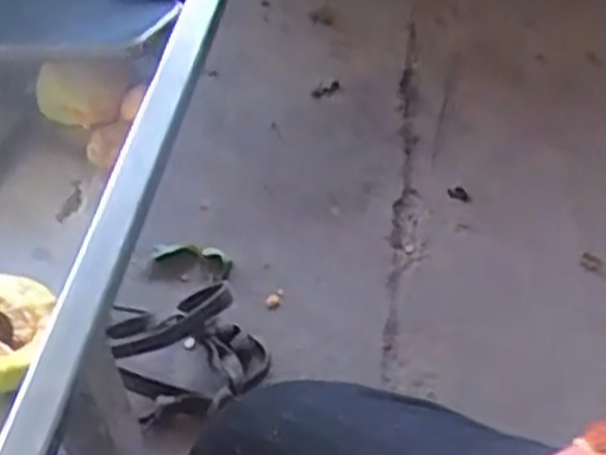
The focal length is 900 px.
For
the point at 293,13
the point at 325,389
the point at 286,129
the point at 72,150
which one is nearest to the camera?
the point at 325,389

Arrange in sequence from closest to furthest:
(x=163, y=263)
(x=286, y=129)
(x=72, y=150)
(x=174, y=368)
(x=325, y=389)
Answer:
(x=325, y=389), (x=72, y=150), (x=174, y=368), (x=163, y=263), (x=286, y=129)

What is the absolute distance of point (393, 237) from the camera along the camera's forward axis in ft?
3.424

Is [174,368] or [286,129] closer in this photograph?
[174,368]

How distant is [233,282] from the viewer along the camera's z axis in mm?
974

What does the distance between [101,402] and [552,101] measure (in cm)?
80.8

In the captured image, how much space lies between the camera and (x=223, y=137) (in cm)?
111.7

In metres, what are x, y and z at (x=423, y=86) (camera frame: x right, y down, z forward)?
(0.163, -0.192, 1.222)

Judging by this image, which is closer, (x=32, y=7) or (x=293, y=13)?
(x=32, y=7)

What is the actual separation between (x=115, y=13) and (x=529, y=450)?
386 mm

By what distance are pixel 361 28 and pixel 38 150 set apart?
773 mm

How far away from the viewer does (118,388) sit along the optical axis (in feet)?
1.963

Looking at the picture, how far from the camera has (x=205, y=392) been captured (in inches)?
35.21

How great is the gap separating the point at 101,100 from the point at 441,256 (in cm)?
56.2

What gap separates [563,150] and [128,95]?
0.763m

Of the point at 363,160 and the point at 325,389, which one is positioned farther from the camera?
the point at 363,160

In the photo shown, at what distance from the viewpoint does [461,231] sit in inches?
42.73

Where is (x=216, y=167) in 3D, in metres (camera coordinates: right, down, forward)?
(-0.104, -0.072, 1.090)

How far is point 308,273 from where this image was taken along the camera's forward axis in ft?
3.278

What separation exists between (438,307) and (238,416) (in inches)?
22.99

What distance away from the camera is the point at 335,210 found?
41.84 inches

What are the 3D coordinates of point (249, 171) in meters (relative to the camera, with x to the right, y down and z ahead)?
(-0.064, -0.067, 1.092)

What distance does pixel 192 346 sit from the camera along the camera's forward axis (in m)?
0.922
